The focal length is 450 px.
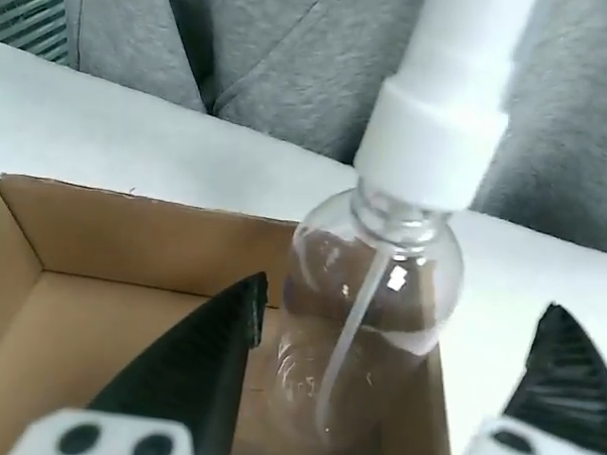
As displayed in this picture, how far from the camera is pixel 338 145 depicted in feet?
0.816

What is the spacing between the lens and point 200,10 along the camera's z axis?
24.3 centimetres

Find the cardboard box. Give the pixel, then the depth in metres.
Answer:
[97,243], 0.174 metres

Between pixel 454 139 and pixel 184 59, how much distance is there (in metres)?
0.208

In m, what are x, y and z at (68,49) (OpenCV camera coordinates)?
(-0.137, -0.104, 0.267)

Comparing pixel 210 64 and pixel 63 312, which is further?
pixel 210 64

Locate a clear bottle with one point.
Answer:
[379,285]

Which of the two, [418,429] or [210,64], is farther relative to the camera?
[210,64]

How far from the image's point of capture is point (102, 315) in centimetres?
18.1

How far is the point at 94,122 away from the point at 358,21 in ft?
0.477

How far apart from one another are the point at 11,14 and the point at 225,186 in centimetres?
47.4

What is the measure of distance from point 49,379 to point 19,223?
0.188 feet

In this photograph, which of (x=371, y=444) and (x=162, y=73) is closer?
(x=371, y=444)

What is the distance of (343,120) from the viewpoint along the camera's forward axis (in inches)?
9.29

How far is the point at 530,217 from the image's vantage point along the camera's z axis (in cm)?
24.1

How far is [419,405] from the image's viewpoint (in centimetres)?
12.8

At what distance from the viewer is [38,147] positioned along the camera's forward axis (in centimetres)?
22.7

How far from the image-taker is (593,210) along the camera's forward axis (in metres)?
0.225

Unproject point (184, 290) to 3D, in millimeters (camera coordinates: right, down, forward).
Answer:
(-50, 26, 192)
